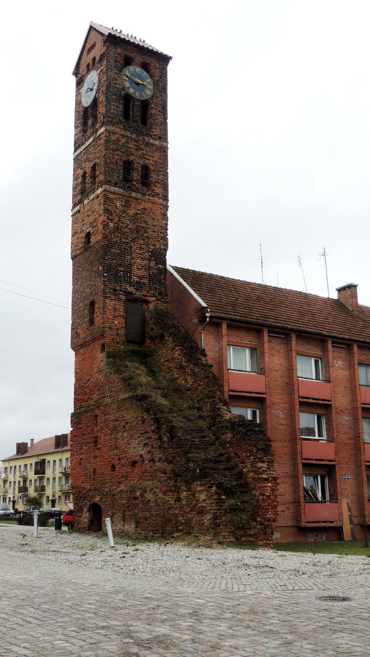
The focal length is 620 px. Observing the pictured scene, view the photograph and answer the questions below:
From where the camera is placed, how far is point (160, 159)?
1086 inches

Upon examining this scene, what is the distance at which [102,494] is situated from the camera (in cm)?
2231

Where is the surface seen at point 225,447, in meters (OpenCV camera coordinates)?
(1.31, 3.81, 19.94)

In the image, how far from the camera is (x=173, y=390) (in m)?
22.3

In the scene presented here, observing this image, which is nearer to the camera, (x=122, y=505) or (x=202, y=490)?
(x=202, y=490)

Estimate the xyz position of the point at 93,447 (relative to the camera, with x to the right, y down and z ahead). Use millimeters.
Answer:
(-3437, 4469, 23484)

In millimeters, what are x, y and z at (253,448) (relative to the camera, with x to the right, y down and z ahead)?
(2086, 3678, 19062)

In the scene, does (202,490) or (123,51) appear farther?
(123,51)

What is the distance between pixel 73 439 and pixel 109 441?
3.46 m

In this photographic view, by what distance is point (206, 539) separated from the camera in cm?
1705

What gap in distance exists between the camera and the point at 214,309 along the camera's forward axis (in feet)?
83.8

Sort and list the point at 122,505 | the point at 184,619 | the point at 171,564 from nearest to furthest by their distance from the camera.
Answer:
1. the point at 184,619
2. the point at 171,564
3. the point at 122,505

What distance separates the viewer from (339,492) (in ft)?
86.8

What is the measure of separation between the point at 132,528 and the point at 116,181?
13.9 metres

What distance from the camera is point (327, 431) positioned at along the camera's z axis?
2764cm

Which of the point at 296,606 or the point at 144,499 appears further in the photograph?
the point at 144,499

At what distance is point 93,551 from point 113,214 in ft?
44.8

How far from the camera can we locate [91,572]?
1281 cm

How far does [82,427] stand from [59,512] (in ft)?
103

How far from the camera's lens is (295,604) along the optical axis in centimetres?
880

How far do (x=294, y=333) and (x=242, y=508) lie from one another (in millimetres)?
11305

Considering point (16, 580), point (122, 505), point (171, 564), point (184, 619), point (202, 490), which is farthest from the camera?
point (122, 505)

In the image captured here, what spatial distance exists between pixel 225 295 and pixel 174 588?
18.1 meters
